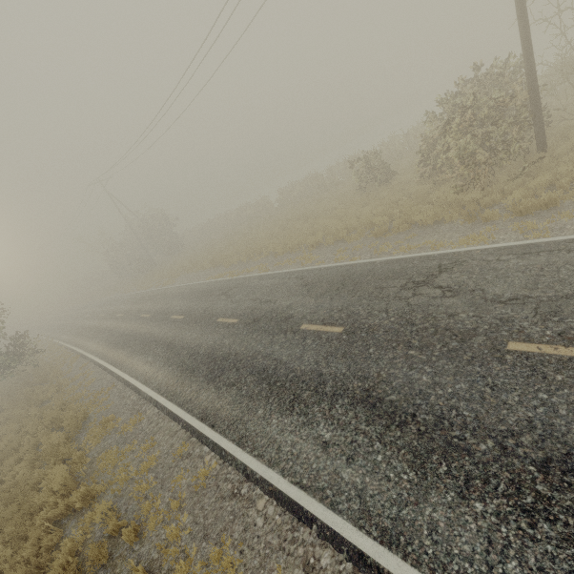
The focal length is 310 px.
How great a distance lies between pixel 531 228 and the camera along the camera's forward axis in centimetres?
771

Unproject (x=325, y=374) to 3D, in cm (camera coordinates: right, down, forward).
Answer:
(85, 192, 669)

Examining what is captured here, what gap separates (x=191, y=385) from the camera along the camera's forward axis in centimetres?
928

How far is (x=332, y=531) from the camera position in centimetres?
418

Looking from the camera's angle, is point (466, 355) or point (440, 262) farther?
point (440, 262)

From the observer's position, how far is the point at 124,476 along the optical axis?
24.3ft

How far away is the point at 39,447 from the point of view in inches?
417

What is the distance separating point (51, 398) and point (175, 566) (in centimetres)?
1485

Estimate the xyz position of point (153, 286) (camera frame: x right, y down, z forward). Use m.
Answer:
(-12.78, -0.03, 29.06)

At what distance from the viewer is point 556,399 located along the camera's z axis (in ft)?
13.4

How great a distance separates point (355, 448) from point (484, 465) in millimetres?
1809

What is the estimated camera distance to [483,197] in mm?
10170

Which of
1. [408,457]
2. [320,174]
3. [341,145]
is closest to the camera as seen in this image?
[408,457]

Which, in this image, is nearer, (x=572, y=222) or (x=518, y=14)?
(x=572, y=222)

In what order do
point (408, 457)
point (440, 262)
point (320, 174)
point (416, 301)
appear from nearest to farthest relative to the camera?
point (408, 457) → point (416, 301) → point (440, 262) → point (320, 174)

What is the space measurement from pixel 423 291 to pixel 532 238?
2.91m

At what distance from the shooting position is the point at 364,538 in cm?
391

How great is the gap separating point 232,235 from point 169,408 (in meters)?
22.8
